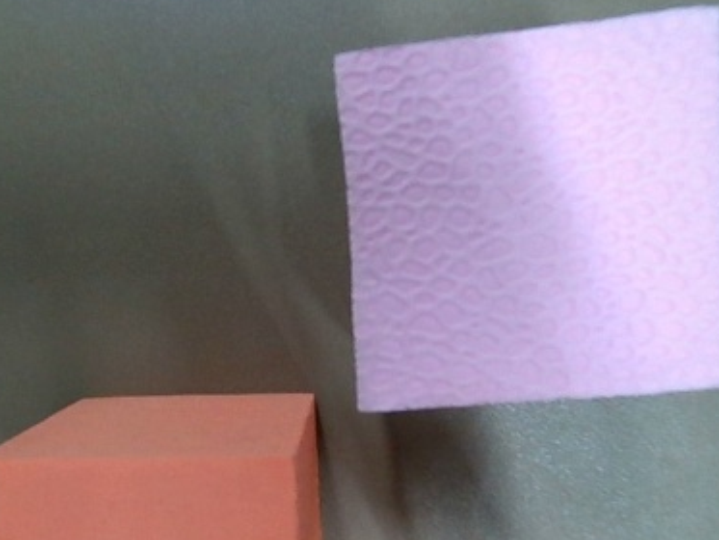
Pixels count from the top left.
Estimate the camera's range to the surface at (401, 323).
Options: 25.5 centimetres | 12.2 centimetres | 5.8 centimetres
12.2 centimetres
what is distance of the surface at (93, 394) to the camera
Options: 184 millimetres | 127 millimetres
184 millimetres
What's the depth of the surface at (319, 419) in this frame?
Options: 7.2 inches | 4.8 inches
7.2 inches
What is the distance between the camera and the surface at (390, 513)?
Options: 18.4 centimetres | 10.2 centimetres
18.4 centimetres
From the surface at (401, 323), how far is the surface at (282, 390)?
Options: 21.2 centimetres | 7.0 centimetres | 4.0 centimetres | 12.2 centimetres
7.0 centimetres
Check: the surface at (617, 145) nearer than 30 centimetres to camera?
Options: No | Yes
Yes
